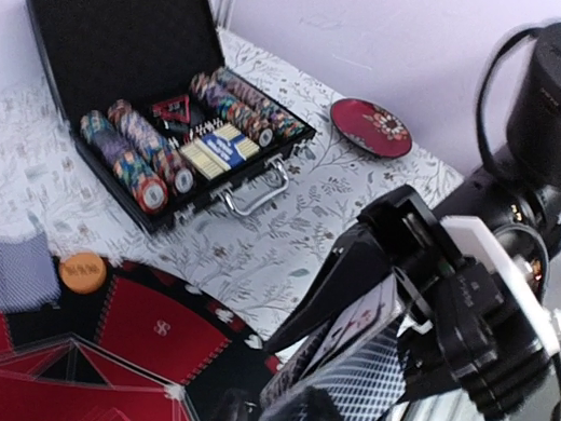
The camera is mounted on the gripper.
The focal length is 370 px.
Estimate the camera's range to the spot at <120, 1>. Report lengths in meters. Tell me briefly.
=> About 0.439 meters from the camera.
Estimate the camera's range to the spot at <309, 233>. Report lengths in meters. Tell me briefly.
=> About 0.459 meters from the camera.
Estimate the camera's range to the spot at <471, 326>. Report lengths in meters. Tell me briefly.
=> About 0.081 meters from the camera.
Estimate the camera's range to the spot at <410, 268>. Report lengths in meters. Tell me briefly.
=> About 0.152 meters from the camera.
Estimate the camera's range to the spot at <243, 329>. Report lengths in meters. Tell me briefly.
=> About 0.355 meters from the camera.
